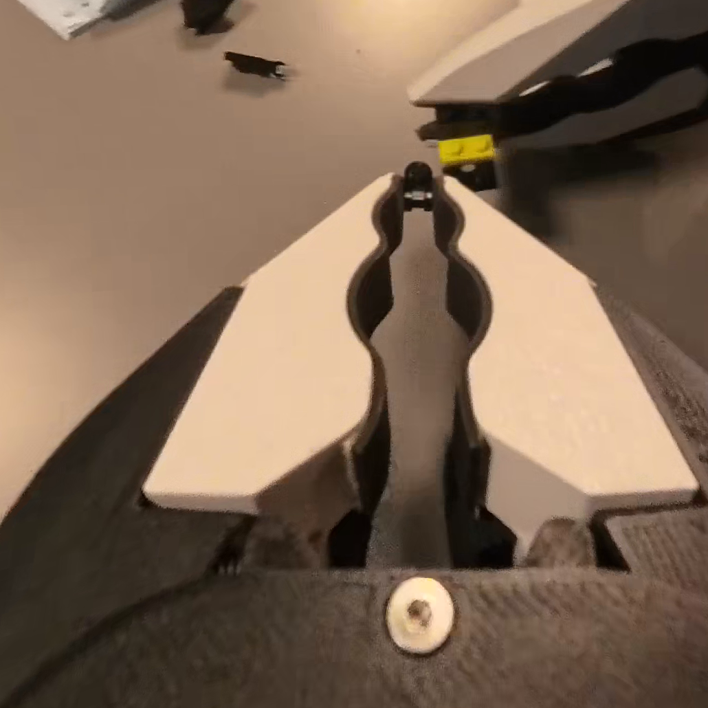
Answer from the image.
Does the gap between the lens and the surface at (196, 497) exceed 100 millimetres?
Nope.
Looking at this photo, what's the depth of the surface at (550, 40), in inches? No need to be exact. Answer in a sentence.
Seen from the camera, the surface at (550, 40) lies at a depth of 5 inches.
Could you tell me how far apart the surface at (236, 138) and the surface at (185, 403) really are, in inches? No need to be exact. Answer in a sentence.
The straight-line distance between the surface at (236, 138) and the surface at (185, 403) is 6 inches.
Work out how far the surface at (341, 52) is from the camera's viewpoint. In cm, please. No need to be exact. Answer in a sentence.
From the viewpoint of this photo, the surface at (341, 52) is 20 centimetres away.
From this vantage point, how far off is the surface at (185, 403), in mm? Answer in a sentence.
The depth of the surface at (185, 403) is 81 millimetres.
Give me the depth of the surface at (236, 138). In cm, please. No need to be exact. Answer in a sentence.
Seen from the camera, the surface at (236, 138) lies at a depth of 19 centimetres.
